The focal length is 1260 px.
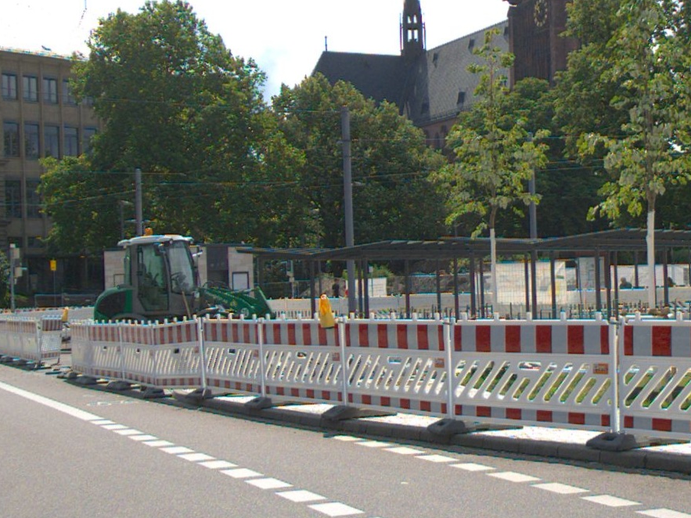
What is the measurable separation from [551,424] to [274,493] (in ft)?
12.7

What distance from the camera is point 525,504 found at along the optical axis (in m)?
8.41

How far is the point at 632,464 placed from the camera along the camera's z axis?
10.3 metres

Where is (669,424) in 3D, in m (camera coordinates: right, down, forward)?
(2.74, 1.34, 10.53)

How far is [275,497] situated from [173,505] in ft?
2.39

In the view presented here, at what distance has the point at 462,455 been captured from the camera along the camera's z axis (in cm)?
1109

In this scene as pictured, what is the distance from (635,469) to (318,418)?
215 inches

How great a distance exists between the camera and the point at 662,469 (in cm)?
994

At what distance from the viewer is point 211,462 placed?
11.3 metres

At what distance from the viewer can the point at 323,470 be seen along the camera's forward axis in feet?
34.6

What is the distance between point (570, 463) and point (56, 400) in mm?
11342

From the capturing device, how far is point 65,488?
999cm

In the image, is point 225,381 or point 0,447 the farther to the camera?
point 225,381

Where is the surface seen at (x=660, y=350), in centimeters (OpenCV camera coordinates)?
(269, 75, 1061)

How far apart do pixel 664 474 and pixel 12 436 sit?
305 inches

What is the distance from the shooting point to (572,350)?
11.6 metres

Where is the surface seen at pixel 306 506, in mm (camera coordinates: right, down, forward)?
(-263, 1607, 8661)

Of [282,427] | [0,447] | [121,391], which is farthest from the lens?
[121,391]

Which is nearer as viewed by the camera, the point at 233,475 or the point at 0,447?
the point at 233,475

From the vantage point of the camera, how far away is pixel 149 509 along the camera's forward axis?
29.1 feet

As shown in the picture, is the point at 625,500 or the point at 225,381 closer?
the point at 625,500

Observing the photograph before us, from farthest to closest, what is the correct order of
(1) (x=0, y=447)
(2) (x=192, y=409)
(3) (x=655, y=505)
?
(2) (x=192, y=409), (1) (x=0, y=447), (3) (x=655, y=505)

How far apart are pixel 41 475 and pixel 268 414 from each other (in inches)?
194
